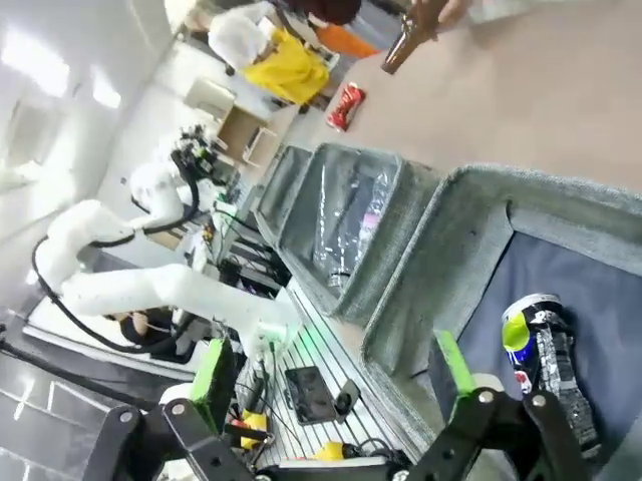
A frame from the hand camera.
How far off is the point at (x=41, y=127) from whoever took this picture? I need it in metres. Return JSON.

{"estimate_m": 2.62}

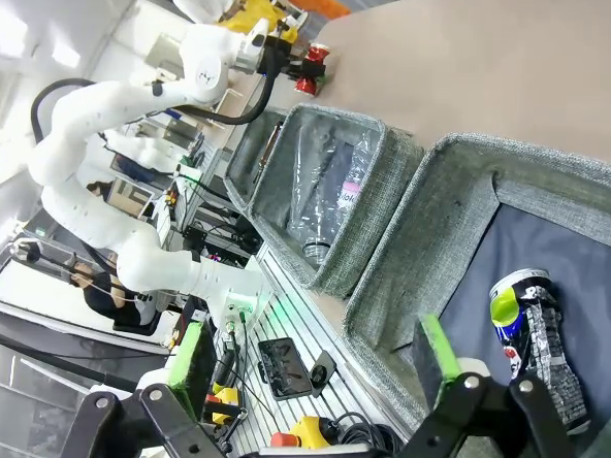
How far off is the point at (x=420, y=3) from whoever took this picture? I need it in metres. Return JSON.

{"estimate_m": 0.61}

